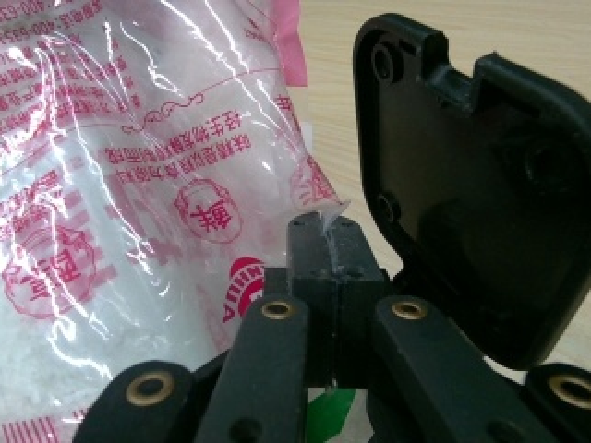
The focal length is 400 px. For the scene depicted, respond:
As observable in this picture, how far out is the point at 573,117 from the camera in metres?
0.057

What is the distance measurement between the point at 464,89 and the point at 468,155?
0.047 ft

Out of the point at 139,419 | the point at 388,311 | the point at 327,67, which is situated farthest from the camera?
the point at 327,67

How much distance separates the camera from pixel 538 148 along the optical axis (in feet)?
0.213

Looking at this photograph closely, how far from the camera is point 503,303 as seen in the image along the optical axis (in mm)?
94

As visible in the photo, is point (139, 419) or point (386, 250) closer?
point (139, 419)

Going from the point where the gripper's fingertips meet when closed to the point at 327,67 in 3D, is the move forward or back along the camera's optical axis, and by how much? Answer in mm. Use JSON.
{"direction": "forward", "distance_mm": 293}

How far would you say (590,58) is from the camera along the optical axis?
305 mm

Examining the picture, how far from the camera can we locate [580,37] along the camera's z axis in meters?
0.324

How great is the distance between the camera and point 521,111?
65 mm

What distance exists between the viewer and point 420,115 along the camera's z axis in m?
0.093

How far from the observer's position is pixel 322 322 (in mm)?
82

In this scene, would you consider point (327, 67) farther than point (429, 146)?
Yes

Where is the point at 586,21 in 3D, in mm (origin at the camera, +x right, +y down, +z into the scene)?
(240, -166, 336)

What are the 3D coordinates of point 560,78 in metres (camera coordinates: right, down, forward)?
(0.196, -0.106, 0.299)

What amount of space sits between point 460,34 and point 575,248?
1.234 ft

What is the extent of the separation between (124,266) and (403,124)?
0.288ft

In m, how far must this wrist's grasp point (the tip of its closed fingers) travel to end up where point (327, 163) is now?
0.206

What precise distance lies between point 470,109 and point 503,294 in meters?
0.044

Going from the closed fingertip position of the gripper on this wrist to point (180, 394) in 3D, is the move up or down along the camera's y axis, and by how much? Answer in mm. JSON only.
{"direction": "down", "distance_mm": 18}

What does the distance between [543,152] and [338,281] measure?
4.3 cm

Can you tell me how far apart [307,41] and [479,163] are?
1.395 feet

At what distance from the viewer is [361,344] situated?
8.2 cm

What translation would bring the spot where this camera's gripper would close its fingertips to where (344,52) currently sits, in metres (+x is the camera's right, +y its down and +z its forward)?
(0.044, -0.182, 0.304)

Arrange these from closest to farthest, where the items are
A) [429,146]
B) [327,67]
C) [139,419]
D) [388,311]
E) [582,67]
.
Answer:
[139,419], [388,311], [429,146], [582,67], [327,67]

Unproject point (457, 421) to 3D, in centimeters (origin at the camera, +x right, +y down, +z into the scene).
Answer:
(2.0, 2.5, 4.9)

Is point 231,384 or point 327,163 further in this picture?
point 327,163
